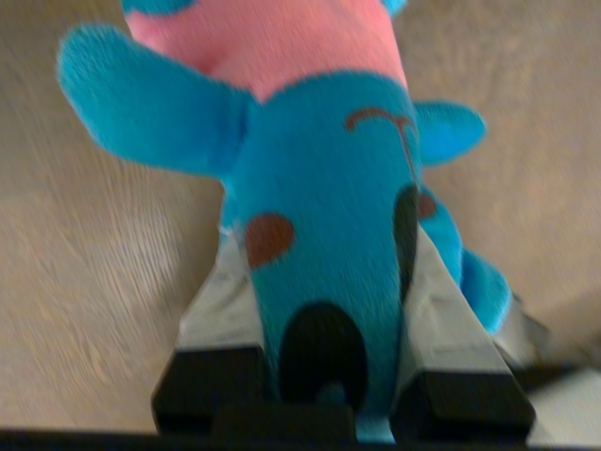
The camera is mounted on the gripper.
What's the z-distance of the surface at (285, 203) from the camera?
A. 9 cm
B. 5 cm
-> A.
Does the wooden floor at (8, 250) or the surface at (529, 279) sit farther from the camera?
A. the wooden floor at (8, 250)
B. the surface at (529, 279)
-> B.
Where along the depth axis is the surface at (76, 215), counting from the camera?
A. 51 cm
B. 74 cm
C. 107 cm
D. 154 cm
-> A.
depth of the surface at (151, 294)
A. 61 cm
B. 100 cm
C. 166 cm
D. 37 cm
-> A.
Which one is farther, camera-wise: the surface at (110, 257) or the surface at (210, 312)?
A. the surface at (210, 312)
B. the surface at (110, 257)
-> B.
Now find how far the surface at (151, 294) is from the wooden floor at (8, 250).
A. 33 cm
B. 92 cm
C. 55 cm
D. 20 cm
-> D.
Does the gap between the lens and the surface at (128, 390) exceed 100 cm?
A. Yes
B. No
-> B.
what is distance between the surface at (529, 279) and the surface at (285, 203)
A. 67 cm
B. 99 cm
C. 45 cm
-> B.
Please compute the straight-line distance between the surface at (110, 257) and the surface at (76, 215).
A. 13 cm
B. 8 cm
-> B.
